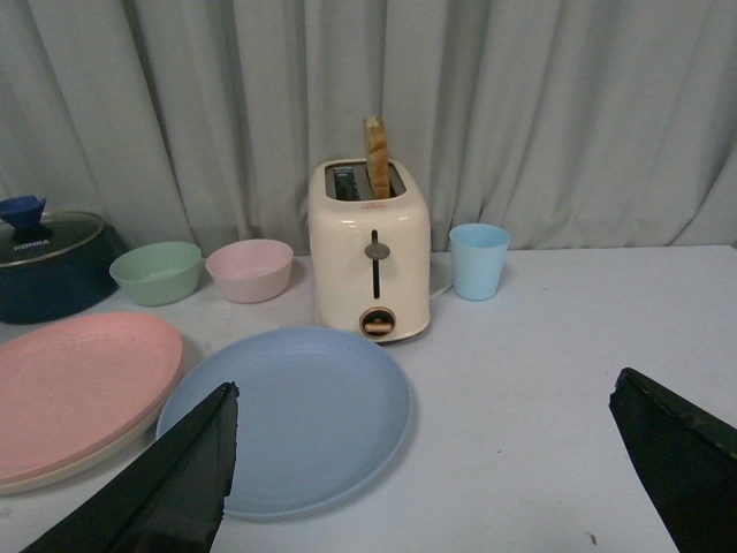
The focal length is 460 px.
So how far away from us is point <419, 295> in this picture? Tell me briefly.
Roughly 19.8 inches from the viewpoint.
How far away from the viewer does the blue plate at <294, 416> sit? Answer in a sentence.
The camera is 17.2 inches from the blue plate at <294, 416>.
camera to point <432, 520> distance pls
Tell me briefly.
Estimated at 13.7 inches.
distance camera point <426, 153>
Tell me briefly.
24.2 inches from the camera.
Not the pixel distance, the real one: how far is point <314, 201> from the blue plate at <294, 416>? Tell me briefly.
About 8.8 inches, straight-line.
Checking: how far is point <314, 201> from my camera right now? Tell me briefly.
Approximately 19.5 inches.
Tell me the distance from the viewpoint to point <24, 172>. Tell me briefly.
Somewhere near 25.0 inches.
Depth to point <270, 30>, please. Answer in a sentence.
That's 20.9 inches.
